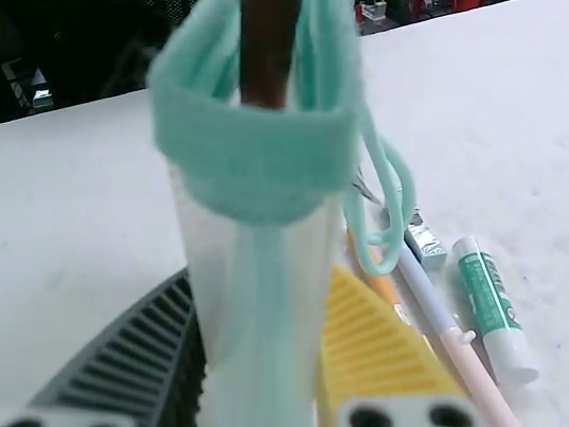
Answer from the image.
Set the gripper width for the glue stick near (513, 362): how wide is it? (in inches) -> 0.7 inches.
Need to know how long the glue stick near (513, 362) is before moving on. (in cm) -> 8.6 centimetres.
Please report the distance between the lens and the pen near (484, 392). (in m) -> 0.230 metres.
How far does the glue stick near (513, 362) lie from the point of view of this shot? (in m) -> 0.228 metres.
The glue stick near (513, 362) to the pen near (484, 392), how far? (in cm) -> 2.0 centimetres.
